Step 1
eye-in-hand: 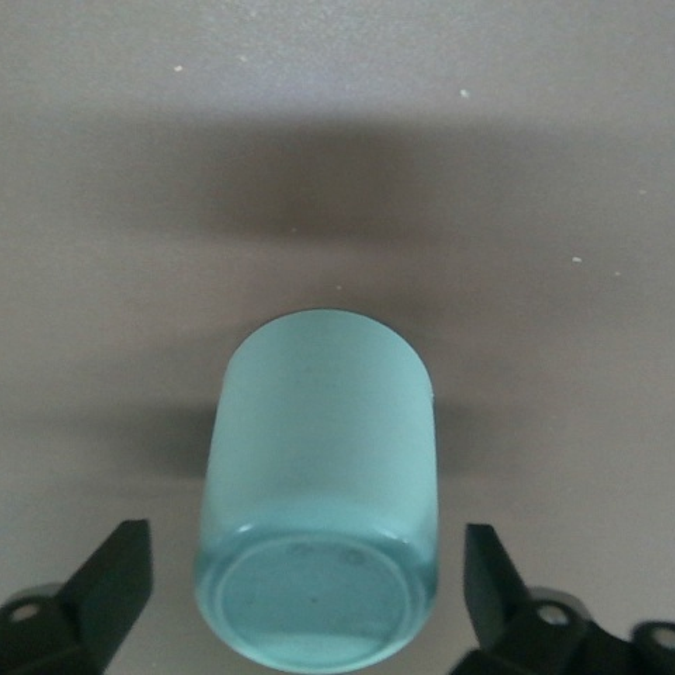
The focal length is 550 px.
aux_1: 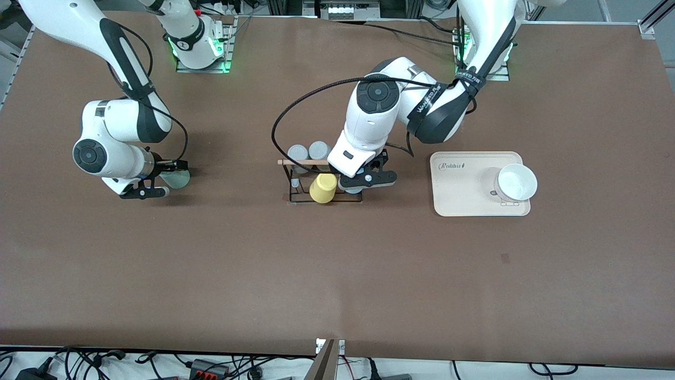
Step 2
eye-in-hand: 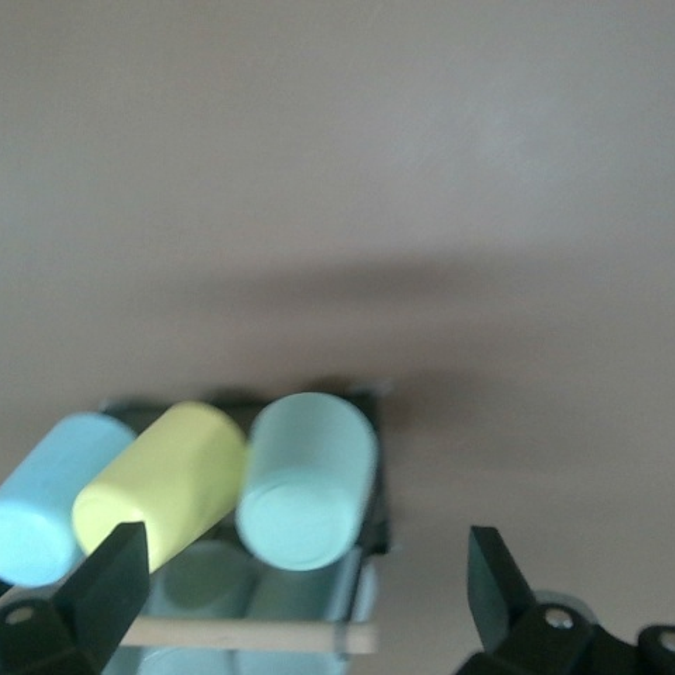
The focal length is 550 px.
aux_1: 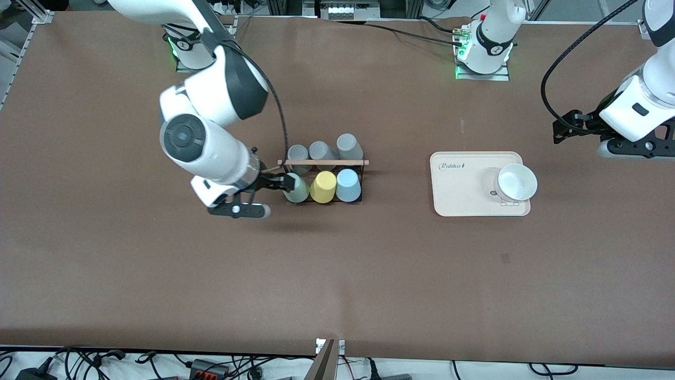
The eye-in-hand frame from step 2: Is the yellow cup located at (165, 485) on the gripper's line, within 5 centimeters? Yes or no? no
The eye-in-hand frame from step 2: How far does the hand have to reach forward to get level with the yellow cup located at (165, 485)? Looks like 13.1 centimeters.
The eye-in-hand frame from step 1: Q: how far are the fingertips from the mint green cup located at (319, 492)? Estimated at 5.6 centimeters.
